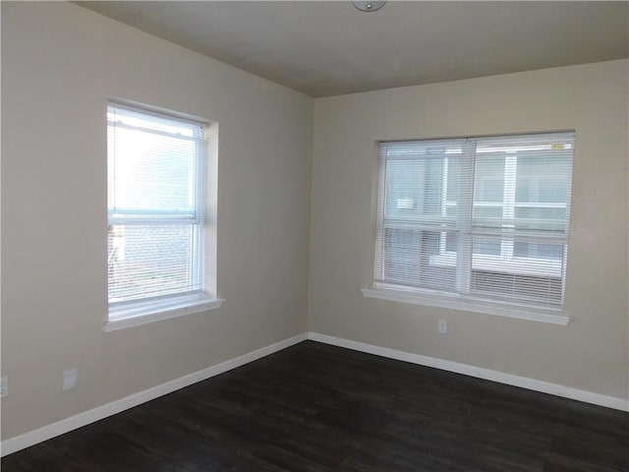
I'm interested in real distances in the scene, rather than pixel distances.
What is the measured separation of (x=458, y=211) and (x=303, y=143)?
64.8 inches

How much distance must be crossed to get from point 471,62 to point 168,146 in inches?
90.7

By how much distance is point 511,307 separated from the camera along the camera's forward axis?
11.9ft

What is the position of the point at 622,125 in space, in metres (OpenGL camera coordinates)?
(2.16, 0.78, -3.14)

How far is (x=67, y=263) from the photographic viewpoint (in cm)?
262

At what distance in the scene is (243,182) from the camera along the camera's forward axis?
3803 millimetres

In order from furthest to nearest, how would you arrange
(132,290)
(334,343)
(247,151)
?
(334,343)
(247,151)
(132,290)

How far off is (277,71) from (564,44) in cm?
207

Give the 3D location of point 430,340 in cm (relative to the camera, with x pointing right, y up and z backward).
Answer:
(104, -93, -400)

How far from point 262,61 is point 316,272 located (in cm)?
214

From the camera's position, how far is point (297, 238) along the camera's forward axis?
450 cm

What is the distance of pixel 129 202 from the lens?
119 inches

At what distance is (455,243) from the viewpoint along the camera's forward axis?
155 inches

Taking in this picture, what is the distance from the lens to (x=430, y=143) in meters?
4.00

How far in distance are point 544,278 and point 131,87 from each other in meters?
3.34

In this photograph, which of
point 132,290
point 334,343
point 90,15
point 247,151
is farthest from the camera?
point 334,343

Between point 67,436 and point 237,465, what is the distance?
1049 millimetres

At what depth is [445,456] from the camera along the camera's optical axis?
8.30ft

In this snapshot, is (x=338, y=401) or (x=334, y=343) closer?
(x=338, y=401)

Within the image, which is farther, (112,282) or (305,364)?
(305,364)

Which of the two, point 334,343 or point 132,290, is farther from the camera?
point 334,343

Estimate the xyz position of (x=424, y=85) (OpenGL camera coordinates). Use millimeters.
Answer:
(956, 1317, -3912)

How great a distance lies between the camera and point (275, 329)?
428cm
